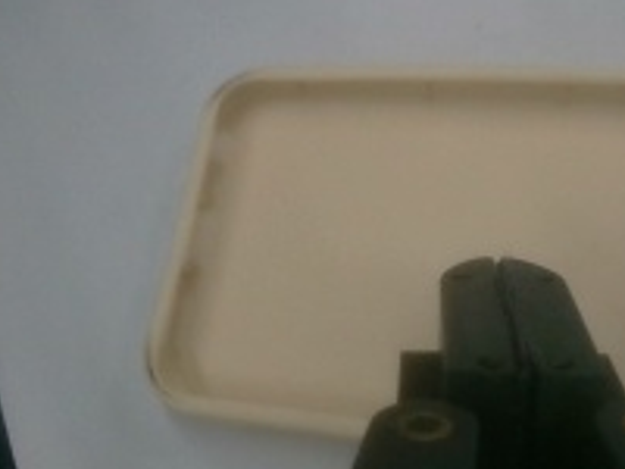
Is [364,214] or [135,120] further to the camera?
[135,120]

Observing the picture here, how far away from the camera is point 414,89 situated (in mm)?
158

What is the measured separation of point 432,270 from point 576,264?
1.21 inches

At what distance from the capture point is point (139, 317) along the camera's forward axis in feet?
0.55

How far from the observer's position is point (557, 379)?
0.233 ft

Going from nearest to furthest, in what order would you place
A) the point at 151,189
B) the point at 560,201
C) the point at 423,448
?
1. the point at 423,448
2. the point at 560,201
3. the point at 151,189

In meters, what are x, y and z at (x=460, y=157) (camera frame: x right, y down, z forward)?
(0.034, -0.017, 0.152)

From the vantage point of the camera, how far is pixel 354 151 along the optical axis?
162 mm

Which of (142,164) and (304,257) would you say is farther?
(142,164)

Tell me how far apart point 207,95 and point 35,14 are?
6.4cm

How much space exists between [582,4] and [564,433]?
0.12 meters

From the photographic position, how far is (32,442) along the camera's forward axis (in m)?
0.17

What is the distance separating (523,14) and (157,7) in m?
0.10

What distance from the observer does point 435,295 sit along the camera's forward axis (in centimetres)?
14.4

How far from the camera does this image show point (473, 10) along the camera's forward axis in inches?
6.50

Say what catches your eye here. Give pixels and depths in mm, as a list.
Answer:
- beige phone case (585, 267): 135 mm

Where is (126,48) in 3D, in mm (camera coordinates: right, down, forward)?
(-48, -50, 196)

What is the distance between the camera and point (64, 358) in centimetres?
17.1
